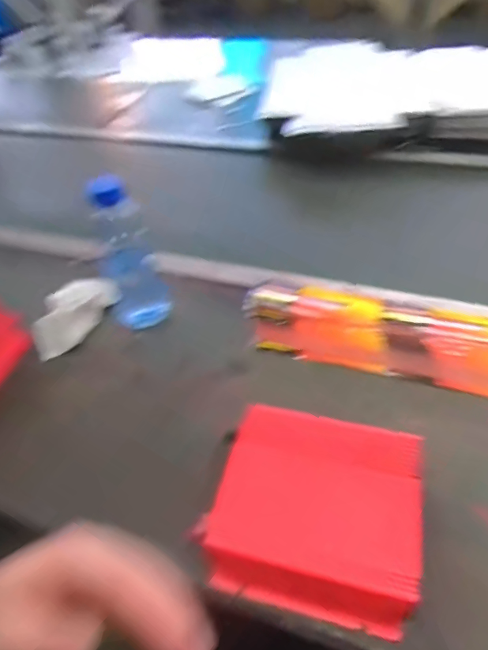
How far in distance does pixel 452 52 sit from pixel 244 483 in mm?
1172

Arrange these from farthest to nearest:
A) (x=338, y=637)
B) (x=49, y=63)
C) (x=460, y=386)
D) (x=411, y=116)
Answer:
(x=49, y=63) → (x=411, y=116) → (x=460, y=386) → (x=338, y=637)

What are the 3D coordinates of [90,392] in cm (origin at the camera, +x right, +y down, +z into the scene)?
(-19.6, 8.7, 56.8)

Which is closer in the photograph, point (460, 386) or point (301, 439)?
point (301, 439)

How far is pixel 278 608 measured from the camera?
0.37 metres

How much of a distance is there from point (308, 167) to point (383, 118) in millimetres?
175

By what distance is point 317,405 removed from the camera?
56.8cm

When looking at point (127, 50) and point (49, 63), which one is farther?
point (127, 50)

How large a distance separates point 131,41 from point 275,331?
72.62 inches

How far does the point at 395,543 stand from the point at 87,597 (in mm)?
247

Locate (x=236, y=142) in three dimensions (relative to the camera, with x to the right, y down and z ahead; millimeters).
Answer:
(-16, -402, 978)

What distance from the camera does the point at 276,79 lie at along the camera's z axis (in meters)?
1.06

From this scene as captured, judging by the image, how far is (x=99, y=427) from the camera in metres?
0.59

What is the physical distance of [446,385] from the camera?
0.52 meters

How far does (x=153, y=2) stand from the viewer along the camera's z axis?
2.19 meters

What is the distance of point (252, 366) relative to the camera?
579 millimetres

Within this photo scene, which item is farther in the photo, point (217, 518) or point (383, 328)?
point (383, 328)

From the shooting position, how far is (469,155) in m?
0.91

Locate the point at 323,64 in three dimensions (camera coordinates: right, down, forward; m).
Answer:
(0.199, -0.654, 1.112)

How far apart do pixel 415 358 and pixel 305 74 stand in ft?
2.81

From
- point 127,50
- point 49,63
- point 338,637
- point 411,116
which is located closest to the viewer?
point 338,637

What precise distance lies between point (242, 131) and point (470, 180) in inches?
19.56

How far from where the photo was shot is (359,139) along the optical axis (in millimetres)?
916
